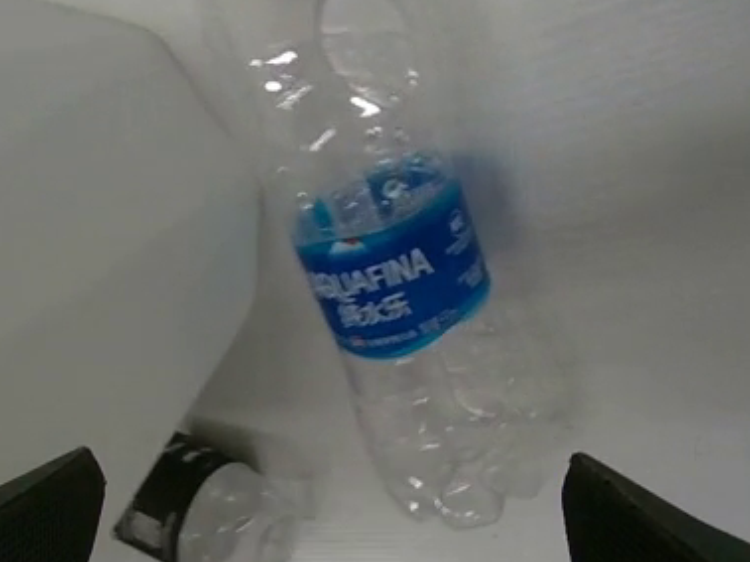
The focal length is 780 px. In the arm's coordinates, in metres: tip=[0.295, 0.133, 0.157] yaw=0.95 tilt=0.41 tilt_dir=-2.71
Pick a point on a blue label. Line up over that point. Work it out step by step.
Blue label: at (391, 286)
Where the gripper would land: (504, 160)
Offset right in the picture ≈ -0.019 m
Offset up in the picture ≈ -0.020 m
Picture right, in the arm's axes = (cos(yaw), sin(yaw)) = (cos(0.95), sin(0.95)) = (0.582, 0.813)
Picture up, in the arm's axes = (-sin(yaw), cos(yaw)) = (-0.813, 0.582)
Move = offset right × picture right + offset up × picture up = -0.019 × (0.582, 0.813) + (-0.020) × (-0.813, 0.582) = (0.005, -0.027) m
New position = tip + move = (0.295, 0.133) + (0.005, -0.027) = (0.300, 0.106) m
Distance to move = √(0.005² + (-0.027)²) = 0.027 m
Lined up already (within 0.02 m)? 0.027 ≥ 0.02, so no
